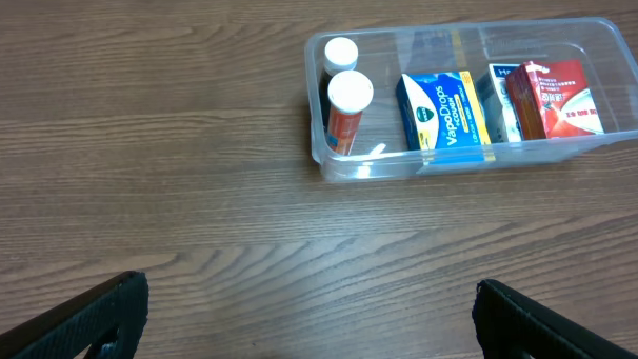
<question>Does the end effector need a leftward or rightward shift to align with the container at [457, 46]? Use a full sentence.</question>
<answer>Horizontally, the container at [457, 46] is offset from the gripper to the right.</answer>
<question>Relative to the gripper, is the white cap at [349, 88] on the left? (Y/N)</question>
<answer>N</answer>
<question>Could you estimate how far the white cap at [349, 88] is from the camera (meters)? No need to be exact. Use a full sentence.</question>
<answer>The camera is separated from the white cap at [349, 88] by 0.26 metres.</answer>
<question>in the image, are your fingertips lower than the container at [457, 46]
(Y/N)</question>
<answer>Y.</answer>
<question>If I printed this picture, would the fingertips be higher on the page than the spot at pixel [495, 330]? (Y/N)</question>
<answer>Y.</answer>
